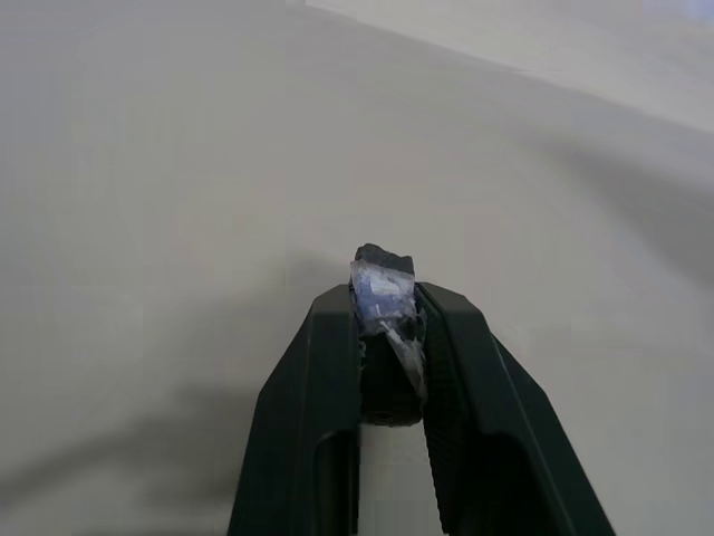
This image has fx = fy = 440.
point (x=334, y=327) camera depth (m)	0.071
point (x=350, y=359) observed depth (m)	0.066
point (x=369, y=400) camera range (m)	0.079
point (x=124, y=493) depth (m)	0.085
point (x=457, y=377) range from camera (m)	0.066
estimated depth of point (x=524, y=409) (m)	0.063
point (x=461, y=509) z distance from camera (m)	0.069
